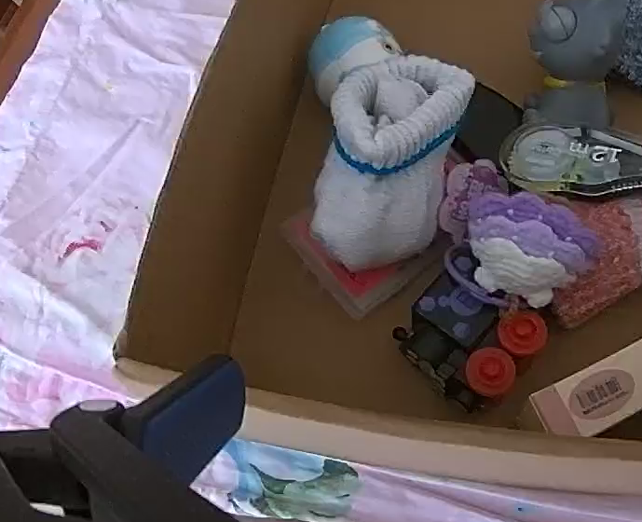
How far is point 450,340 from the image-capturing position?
0.865ft

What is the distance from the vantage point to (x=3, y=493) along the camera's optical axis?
2.94 inches

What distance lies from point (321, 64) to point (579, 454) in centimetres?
21.0

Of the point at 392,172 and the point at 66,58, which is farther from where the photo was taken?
the point at 66,58

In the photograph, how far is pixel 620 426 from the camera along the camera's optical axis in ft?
0.827

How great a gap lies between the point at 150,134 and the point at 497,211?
0.191 m

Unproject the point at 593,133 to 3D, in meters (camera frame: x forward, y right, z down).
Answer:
(0.280, 0.117, -0.055)

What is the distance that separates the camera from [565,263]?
0.243 meters

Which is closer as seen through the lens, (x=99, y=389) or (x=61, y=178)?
(x=99, y=389)

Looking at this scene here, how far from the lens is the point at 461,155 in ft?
1.053

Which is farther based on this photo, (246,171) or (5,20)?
(5,20)

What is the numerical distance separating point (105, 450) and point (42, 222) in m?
0.280

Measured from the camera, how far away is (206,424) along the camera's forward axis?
126 millimetres

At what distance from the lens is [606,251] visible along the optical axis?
26.4 centimetres

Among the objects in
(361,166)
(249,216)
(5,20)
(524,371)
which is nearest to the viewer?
(361,166)

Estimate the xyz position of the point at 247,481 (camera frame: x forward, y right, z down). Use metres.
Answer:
(0.282, -0.033, 0.092)

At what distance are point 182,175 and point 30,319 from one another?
151mm

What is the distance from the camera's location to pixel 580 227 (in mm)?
239

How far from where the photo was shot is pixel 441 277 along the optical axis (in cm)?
27.4

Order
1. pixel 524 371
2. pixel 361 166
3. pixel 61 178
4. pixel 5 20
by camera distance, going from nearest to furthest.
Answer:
pixel 361 166
pixel 524 371
pixel 61 178
pixel 5 20

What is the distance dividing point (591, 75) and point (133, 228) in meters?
0.228

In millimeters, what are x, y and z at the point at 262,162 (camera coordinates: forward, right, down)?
(307, -27, -43)

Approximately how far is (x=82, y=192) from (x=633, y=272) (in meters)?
0.266
